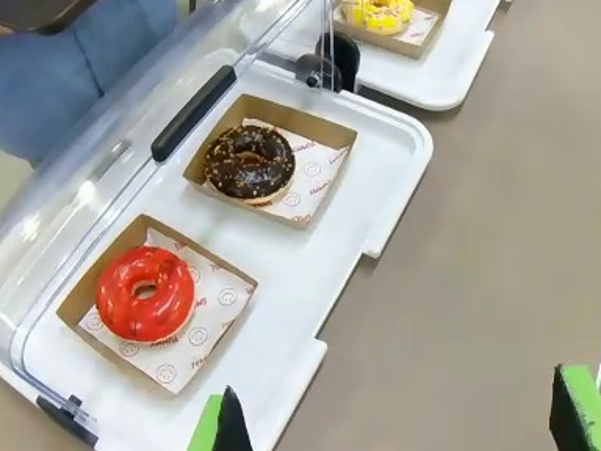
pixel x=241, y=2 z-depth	47 cm
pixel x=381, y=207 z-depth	58 cm
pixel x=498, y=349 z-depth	50 cm
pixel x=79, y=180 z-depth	38 cm
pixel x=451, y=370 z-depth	49 cm
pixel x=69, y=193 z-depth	38 cm
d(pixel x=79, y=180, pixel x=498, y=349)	39 cm
